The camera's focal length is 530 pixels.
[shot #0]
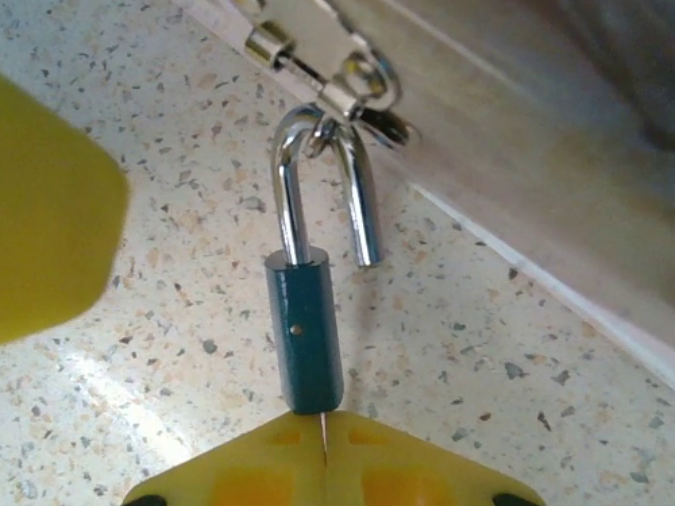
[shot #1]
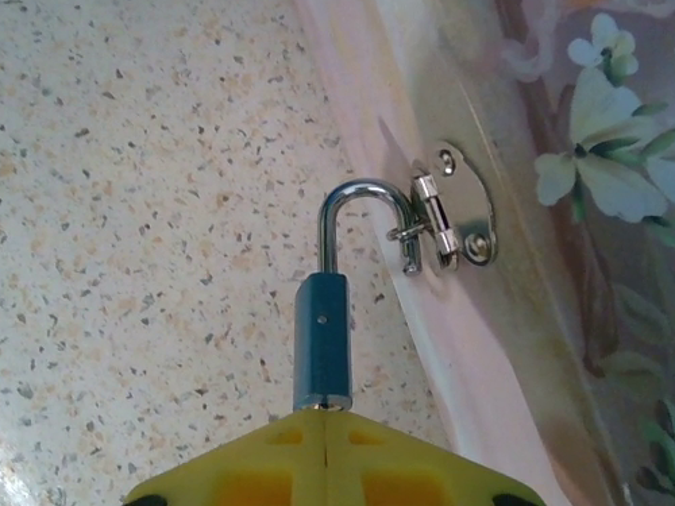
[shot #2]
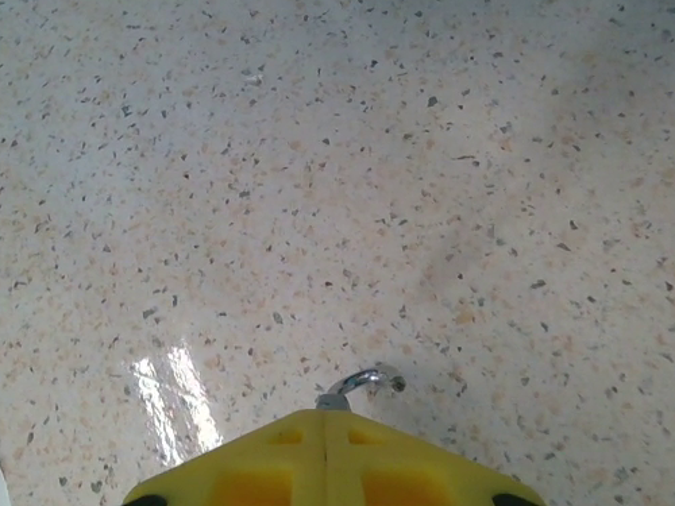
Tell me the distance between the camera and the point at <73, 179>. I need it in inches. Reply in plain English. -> The point at <73, 179> sits about 8.2 inches away.
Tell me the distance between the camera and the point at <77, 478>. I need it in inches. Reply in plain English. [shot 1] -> The camera is 5.7 inches from the point at <77, 478>.
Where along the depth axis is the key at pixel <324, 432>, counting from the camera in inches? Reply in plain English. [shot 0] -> Approximately 3.2 inches.
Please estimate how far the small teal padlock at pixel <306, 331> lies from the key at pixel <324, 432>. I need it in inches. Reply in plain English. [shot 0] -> 0.6 inches
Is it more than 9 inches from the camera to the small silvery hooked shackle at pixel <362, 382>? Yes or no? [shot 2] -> No
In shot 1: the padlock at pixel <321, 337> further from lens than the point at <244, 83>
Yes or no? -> No
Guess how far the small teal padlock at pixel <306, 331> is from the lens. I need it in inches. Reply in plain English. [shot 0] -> Depth: 3.4 inches.
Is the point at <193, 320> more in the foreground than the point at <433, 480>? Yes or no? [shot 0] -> No
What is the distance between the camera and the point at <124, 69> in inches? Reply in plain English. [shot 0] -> The depth is 5.5 inches.
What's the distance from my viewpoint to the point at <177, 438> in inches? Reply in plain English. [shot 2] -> It's roughly 6.7 inches from the lens.
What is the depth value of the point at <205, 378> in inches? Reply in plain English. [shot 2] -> Looks like 6.8 inches.
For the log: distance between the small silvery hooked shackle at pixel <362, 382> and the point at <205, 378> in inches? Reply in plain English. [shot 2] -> roughly 2.0 inches
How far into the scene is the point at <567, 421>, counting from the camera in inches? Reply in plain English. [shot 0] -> I'd estimate 4.5 inches.
